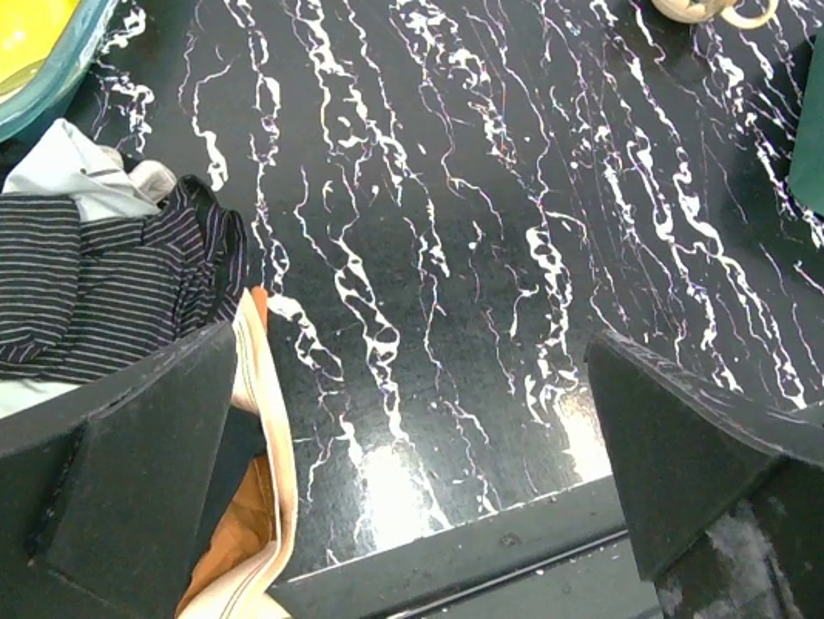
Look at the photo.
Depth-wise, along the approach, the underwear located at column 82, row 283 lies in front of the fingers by 13.1 cm.
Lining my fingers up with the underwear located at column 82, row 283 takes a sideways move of 19.9 cm left.
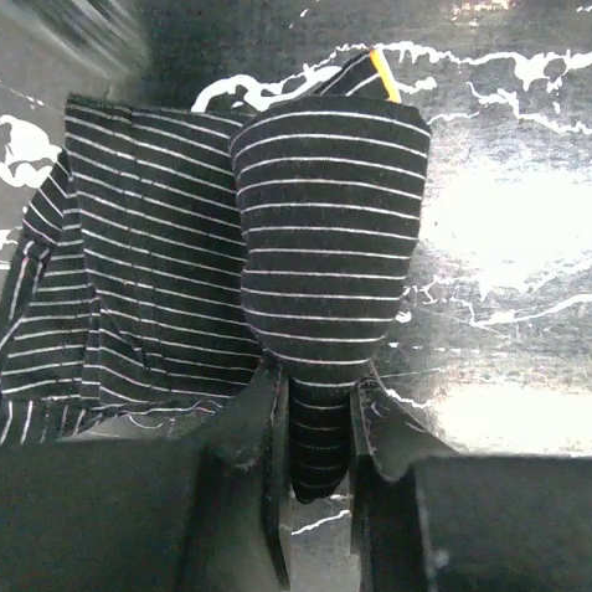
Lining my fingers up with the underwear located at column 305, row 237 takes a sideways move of 0.4 cm left.
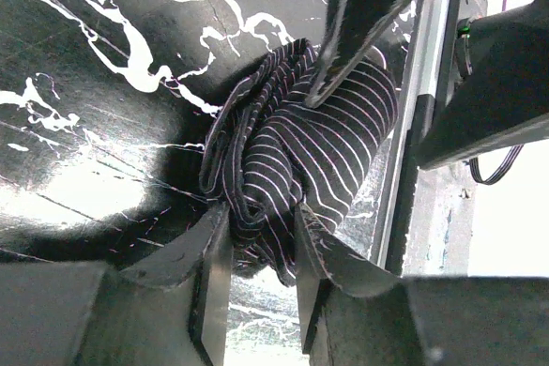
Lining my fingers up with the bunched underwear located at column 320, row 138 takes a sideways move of 2.3 cm right.
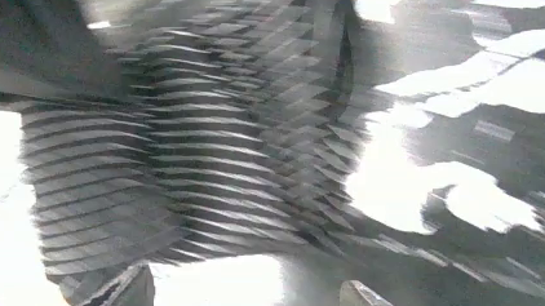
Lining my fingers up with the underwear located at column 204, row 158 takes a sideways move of 1.4 cm left.
